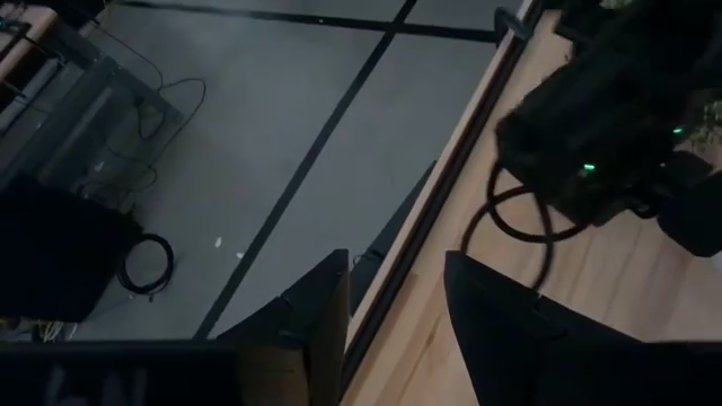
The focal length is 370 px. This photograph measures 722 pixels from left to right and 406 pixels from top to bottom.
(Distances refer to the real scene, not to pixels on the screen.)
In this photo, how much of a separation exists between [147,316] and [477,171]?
1.89 metres

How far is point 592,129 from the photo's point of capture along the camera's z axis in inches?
7.49

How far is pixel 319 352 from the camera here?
66mm

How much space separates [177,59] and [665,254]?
3.21 meters

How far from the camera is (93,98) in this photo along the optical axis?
2.01m

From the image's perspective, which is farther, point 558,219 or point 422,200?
point 422,200

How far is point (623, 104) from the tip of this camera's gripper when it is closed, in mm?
165

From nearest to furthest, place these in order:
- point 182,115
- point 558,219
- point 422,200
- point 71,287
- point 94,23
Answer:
1. point 558,219
2. point 422,200
3. point 71,287
4. point 182,115
5. point 94,23

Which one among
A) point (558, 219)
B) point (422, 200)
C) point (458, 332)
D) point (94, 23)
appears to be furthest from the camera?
point (94, 23)

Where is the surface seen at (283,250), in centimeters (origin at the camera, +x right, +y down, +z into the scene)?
(-36.1, 20.2, 165.5)

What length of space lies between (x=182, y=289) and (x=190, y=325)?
0.662 feet

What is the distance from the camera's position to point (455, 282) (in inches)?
3.76

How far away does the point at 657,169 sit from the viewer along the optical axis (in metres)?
0.26

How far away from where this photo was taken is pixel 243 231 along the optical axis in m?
1.80

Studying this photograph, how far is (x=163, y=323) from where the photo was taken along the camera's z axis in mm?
1757

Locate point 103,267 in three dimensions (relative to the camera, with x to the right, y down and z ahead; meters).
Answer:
(-1.429, 0.338, 1.985)

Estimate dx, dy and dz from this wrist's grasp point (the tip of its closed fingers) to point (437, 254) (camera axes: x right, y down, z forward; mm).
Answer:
(90, 47, 389)

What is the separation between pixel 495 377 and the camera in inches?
2.97

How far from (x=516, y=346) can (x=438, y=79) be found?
5.930ft

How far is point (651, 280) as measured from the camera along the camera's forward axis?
393mm

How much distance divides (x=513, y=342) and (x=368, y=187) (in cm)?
156.0

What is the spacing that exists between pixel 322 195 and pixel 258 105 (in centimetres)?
84.6

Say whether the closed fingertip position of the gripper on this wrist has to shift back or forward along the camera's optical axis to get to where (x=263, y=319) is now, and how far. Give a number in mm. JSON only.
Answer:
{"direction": "back", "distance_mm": 45}

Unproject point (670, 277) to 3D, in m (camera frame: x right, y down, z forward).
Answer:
(0.330, 0.077, 0.388)

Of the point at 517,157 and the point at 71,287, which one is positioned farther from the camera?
the point at 71,287

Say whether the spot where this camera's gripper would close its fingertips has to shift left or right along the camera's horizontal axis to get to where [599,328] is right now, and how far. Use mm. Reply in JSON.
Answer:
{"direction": "right", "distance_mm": 30}

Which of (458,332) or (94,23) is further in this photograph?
(94,23)
